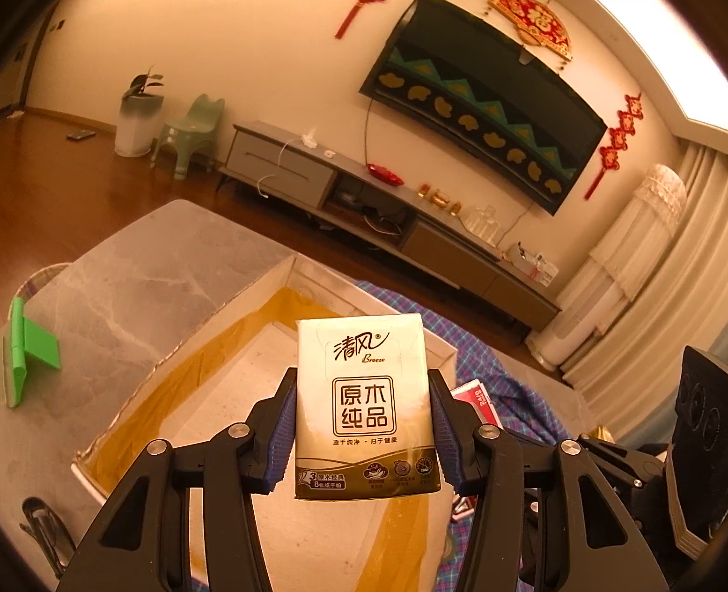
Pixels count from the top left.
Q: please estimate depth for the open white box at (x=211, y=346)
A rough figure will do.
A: 223 mm
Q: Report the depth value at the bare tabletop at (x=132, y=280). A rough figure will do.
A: 311 mm
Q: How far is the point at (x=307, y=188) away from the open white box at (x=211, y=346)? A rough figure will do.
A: 1360 mm
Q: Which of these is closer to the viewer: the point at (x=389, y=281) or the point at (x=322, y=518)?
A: the point at (x=322, y=518)
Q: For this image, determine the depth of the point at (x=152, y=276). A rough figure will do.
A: 337 mm
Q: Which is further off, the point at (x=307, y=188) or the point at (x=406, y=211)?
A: the point at (x=406, y=211)
